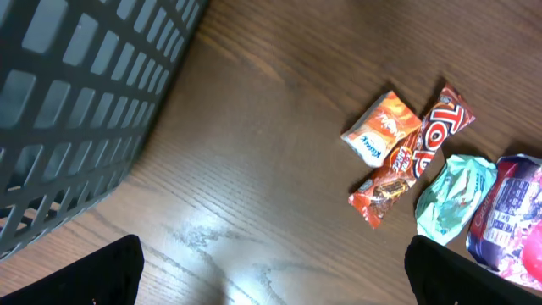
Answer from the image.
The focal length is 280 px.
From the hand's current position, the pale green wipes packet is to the right.
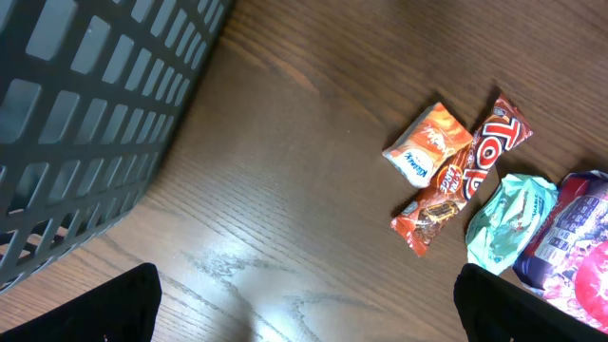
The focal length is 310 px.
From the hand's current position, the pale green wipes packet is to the right.
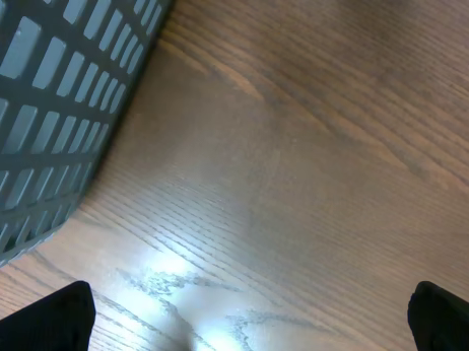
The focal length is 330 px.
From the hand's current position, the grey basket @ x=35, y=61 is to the left.
